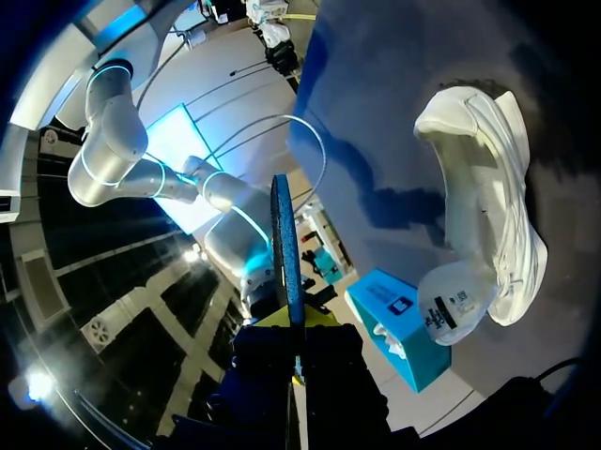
From the camera's viewpoint, the closer of the surface at (398, 273) and the surface at (442, 116) is the surface at (442, 116).
Checking the surface at (219, 275) against the surface at (395, 164), the one with less depth is the surface at (395, 164).
Of the surface at (399, 322) and the surface at (424, 285), the shallower in depth is the surface at (424, 285).
The distance from the camera to the surface at (421, 304) is 0.14 m.
In the real scene, the surface at (442, 116) and the surface at (421, 304) are separated by 0.15 m, point to point.
